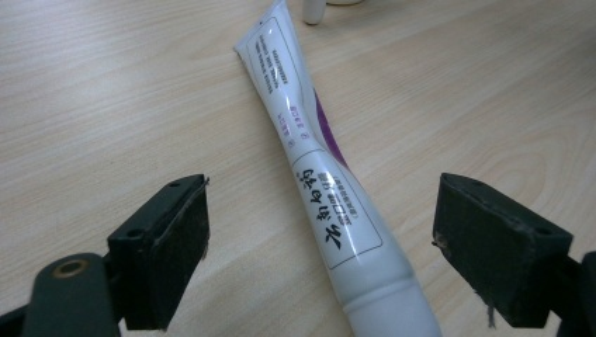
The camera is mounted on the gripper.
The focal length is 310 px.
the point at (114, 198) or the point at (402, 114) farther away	point at (402, 114)
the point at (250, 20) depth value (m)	0.234
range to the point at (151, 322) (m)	0.066
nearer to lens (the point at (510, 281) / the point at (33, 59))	point at (510, 281)
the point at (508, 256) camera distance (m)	0.066
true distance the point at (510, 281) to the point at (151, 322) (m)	0.079
